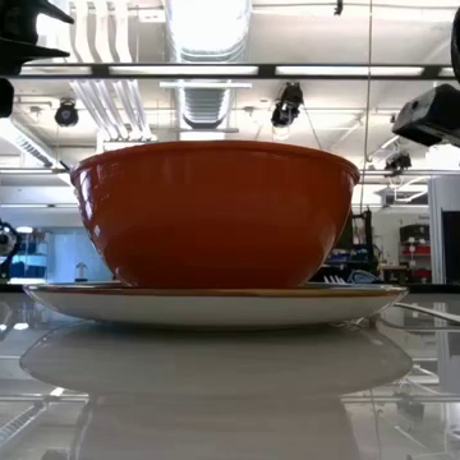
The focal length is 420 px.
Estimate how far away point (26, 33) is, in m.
0.44
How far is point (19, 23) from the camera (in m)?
0.43
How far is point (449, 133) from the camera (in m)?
0.24
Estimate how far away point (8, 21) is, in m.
0.42
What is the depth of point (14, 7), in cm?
42.1
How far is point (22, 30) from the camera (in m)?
0.44
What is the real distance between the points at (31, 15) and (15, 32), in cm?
2.5
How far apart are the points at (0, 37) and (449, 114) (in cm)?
41.2
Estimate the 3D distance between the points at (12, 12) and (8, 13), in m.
0.004
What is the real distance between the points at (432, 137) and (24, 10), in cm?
40.3
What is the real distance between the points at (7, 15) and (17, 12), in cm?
1.2
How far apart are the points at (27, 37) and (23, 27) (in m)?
0.01
